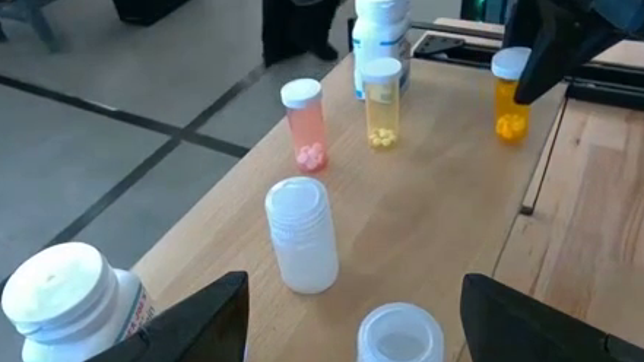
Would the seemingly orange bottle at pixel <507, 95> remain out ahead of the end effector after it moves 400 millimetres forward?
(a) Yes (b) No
(b) No
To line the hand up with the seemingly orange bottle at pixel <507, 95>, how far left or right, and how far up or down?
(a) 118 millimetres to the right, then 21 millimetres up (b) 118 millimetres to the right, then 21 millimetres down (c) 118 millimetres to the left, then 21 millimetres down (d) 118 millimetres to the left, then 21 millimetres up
(a) 118 millimetres to the right, then 21 millimetres up
